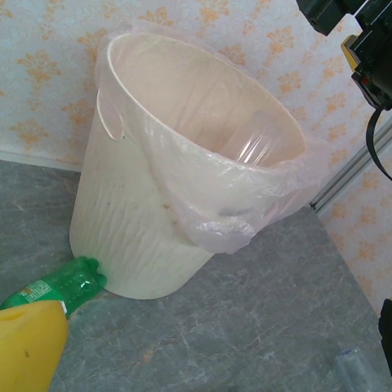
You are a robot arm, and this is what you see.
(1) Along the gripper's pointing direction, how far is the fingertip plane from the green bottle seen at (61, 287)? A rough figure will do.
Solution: 22 cm
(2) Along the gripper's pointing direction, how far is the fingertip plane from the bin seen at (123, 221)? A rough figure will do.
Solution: 25 cm
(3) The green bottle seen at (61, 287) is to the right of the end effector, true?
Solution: no
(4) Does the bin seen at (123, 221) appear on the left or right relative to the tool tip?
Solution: left
